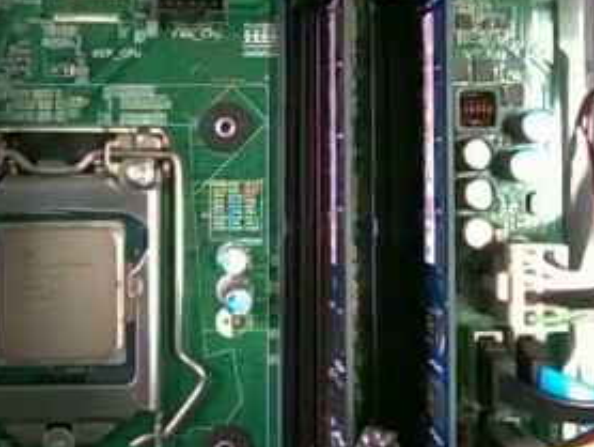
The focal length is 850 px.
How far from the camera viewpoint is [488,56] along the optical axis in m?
0.20

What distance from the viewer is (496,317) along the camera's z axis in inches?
7.77

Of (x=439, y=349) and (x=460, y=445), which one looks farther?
(x=460, y=445)

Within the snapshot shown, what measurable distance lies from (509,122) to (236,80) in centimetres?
6.6

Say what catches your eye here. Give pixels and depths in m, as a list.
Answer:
- processor socket (65, 283): 0.194 m

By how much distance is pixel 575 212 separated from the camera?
8.48 inches

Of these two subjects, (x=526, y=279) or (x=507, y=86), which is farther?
(x=507, y=86)

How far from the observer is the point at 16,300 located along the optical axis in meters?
0.19

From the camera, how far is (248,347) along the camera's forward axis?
202 millimetres

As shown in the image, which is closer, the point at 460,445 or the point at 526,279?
the point at 526,279

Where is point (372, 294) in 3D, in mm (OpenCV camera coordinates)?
(18, 16, 200)

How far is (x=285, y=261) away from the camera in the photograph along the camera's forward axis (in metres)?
0.20

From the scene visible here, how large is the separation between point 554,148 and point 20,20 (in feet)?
0.43

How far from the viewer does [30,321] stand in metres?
0.19

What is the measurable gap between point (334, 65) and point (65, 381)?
9.5cm

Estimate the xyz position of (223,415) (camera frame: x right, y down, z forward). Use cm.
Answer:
(-1.7, 4.5, 20.3)

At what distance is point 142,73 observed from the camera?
0.651ft

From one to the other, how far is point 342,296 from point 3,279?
0.08 metres
